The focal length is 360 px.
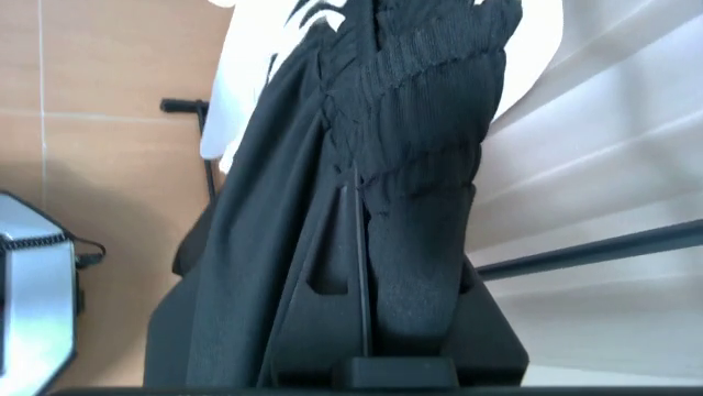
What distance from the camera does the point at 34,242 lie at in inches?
28.08

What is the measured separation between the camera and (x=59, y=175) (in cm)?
100.4

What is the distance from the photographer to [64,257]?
763 mm

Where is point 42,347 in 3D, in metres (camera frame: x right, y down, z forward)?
(-0.618, 0.297, 0.712)

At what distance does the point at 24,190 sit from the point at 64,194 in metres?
0.08

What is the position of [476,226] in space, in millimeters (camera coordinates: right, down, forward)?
(275, 56, 758)

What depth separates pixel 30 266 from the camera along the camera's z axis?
28.66 inches

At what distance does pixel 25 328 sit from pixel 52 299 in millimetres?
63

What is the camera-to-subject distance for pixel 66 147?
103.2cm

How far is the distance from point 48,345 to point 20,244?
0.21 metres

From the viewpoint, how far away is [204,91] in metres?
1.32

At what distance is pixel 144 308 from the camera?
1.03 meters

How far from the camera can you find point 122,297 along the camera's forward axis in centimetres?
100.9

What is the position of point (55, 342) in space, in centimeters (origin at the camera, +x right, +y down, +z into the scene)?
(-60.2, 29.3, 72.4)

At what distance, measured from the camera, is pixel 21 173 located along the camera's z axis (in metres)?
0.95
